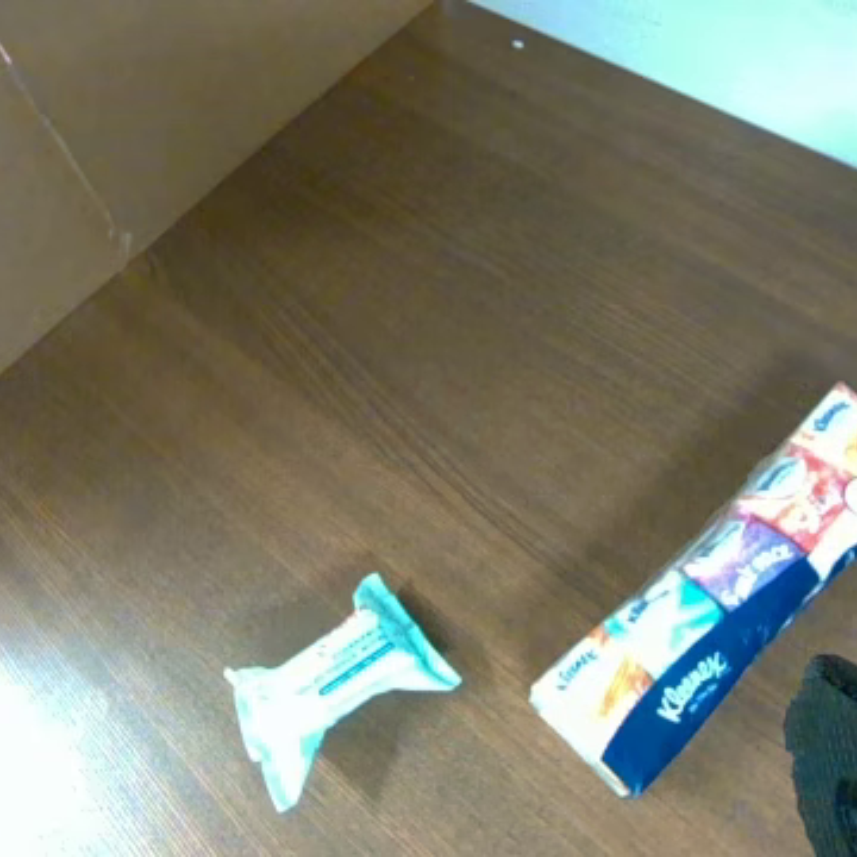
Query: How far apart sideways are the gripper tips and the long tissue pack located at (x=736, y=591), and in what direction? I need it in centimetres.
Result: 17.3 cm right.
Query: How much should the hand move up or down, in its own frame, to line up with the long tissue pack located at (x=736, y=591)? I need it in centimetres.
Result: 18.8 cm down.
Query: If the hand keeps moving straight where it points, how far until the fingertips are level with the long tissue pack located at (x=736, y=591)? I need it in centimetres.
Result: Approximately 26.4 cm.
